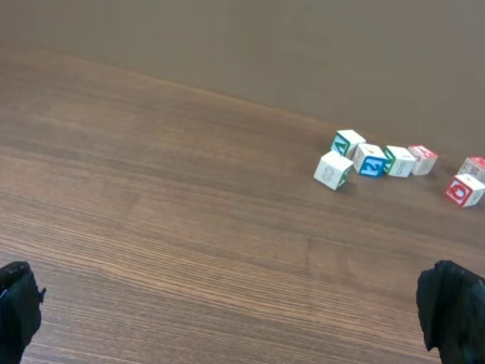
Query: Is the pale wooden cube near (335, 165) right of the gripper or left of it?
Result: Right.
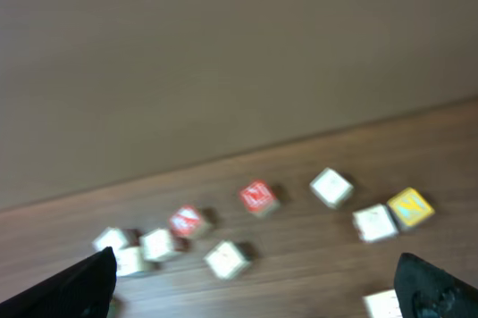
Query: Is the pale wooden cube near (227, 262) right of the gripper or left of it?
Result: Left.
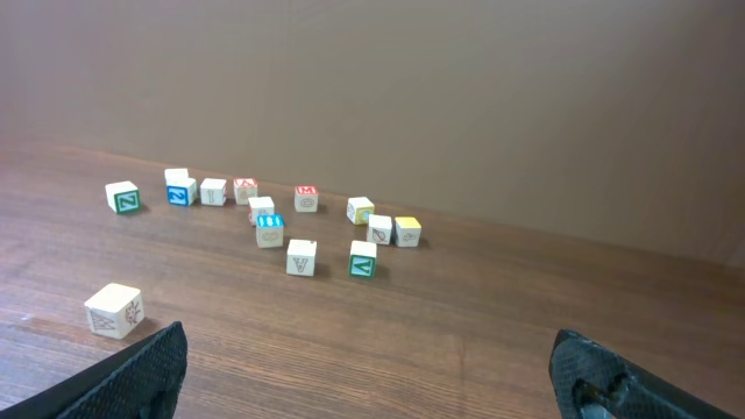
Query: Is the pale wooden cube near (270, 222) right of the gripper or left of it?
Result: Left.
